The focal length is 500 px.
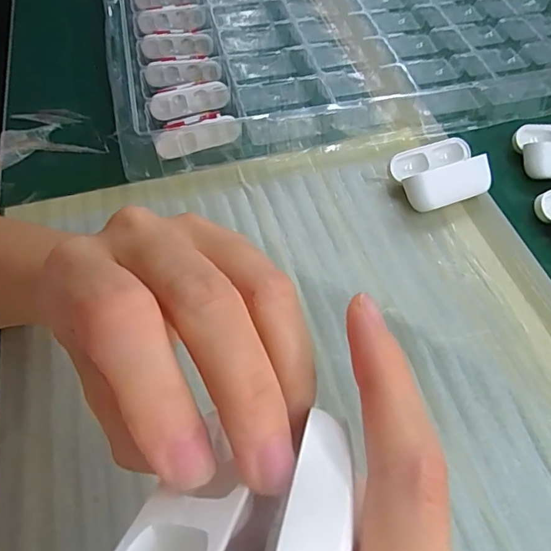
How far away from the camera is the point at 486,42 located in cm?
45.8

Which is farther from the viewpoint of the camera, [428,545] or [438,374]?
[438,374]

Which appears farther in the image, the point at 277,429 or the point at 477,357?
the point at 477,357

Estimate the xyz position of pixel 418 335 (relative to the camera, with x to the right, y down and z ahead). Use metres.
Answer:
(0.084, 0.035, 0.288)

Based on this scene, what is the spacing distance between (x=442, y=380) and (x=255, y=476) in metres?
0.194

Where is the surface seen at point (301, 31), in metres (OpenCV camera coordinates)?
(0.025, -0.235, 0.461)

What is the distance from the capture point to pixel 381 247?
1.083ft

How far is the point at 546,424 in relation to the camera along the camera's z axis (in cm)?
26.1

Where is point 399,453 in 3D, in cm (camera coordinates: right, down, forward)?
(2.5, 3.6, 10.2)

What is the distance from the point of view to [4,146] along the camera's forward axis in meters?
0.392

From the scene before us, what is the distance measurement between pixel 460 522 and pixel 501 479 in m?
0.030

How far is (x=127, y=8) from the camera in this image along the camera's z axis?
1.455ft

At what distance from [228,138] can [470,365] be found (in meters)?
0.236

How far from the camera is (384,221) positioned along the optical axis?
34.4cm

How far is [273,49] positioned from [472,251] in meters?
0.269

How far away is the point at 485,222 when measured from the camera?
0.343m

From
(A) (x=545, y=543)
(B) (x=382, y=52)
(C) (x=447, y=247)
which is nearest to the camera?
(A) (x=545, y=543)

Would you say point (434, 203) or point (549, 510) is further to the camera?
point (434, 203)

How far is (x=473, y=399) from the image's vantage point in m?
0.269

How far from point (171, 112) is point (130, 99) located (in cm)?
3.3

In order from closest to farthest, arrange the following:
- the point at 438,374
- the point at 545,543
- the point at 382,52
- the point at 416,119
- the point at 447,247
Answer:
the point at 545,543
the point at 438,374
the point at 447,247
the point at 416,119
the point at 382,52

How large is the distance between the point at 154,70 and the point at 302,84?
4.99 inches

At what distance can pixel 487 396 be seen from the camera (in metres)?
0.268
